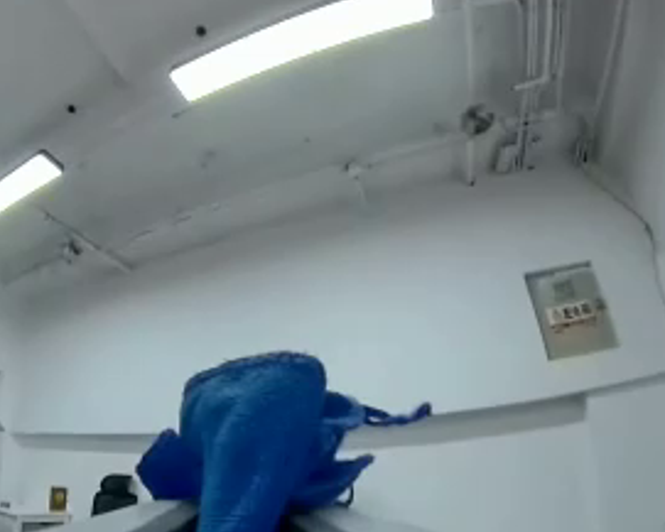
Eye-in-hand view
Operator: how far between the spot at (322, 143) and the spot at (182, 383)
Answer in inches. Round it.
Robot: 80 inches
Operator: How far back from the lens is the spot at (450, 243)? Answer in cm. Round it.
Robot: 249 centimetres
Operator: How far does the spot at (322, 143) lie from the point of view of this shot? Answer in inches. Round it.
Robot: 104 inches
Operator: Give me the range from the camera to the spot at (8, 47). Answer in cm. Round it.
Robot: 161 centimetres
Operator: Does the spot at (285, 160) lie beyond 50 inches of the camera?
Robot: Yes
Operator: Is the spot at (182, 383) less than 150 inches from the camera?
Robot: Yes
